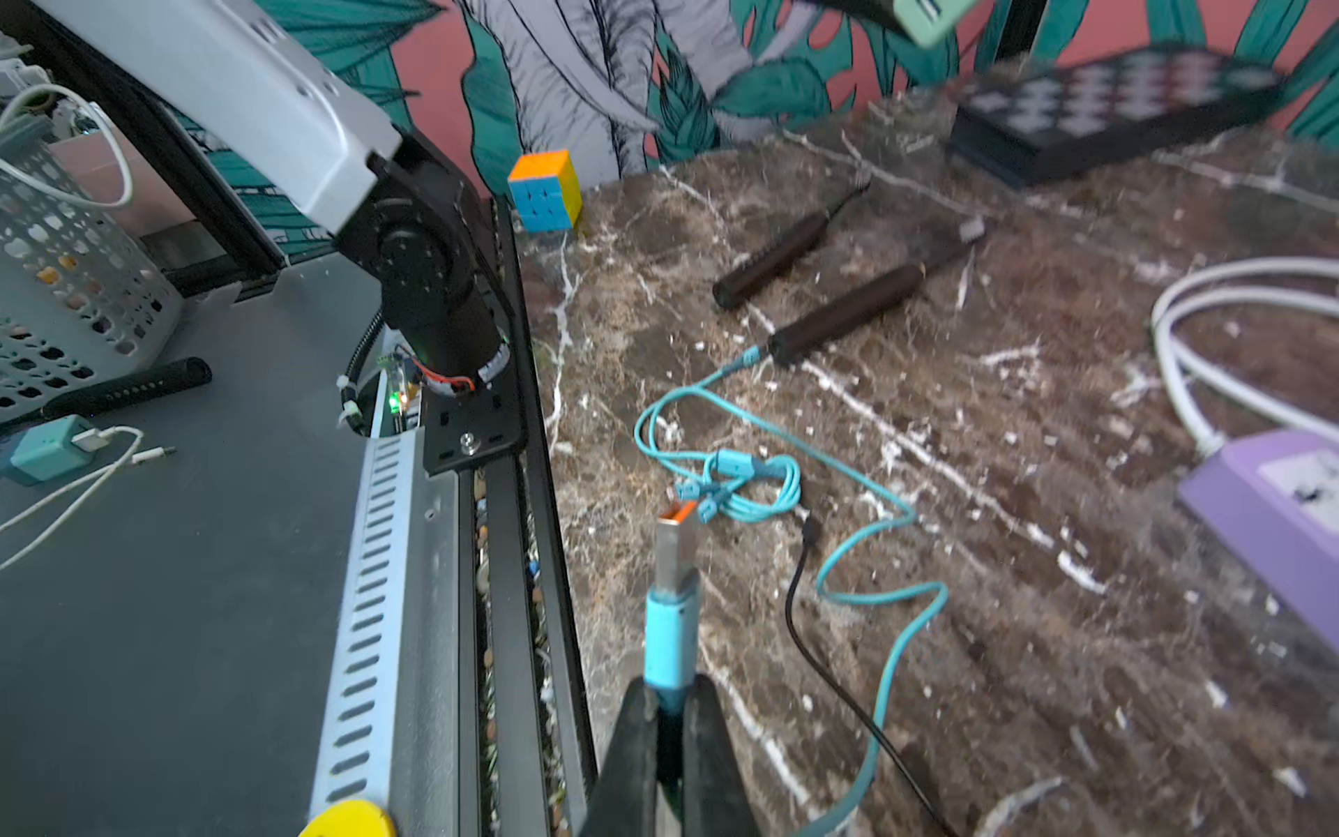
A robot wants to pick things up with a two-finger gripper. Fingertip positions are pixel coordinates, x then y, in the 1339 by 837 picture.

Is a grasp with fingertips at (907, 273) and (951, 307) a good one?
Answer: No

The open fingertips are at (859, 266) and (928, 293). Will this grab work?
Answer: No

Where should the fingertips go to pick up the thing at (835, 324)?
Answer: [[834, 292], [891, 338]]

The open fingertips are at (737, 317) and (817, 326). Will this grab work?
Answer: No

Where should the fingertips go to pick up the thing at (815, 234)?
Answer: [[755, 247], [811, 274]]

